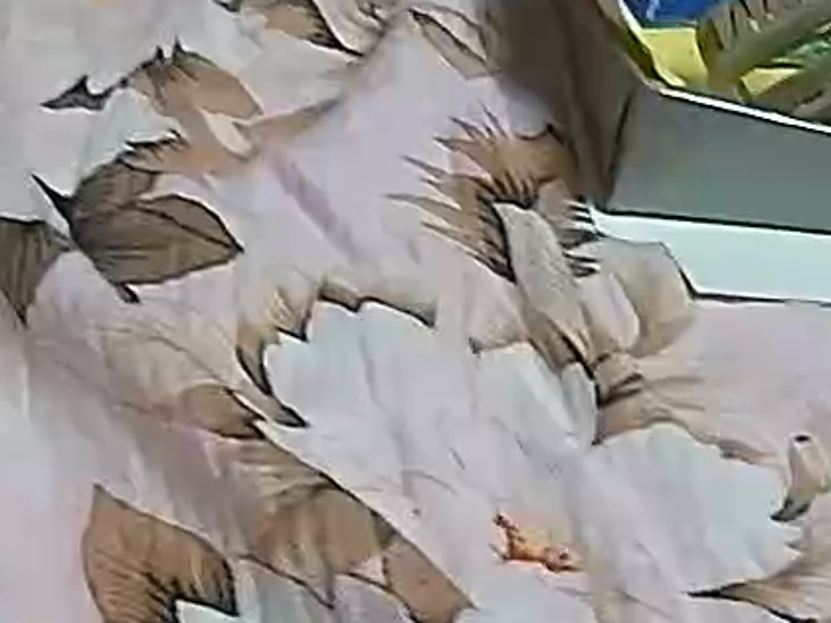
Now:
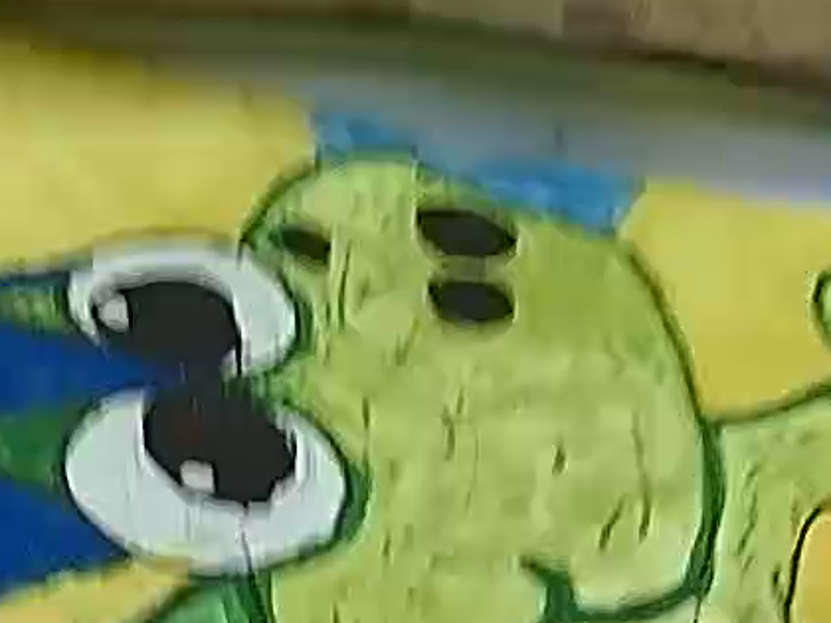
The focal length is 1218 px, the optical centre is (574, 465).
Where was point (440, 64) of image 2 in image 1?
out of view
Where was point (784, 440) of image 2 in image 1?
out of view
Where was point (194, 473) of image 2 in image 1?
out of view
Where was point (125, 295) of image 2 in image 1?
out of view
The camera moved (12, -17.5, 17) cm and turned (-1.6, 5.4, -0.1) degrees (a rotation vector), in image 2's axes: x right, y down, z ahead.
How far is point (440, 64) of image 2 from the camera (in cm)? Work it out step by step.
Same point in image 1: out of view, so can't triangulate
Depth by eye ≈ 28.6 cm
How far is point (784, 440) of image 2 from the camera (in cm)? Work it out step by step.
Same point in image 1: out of view, so can't triangulate
Depth by eye ≈ 27.4 cm
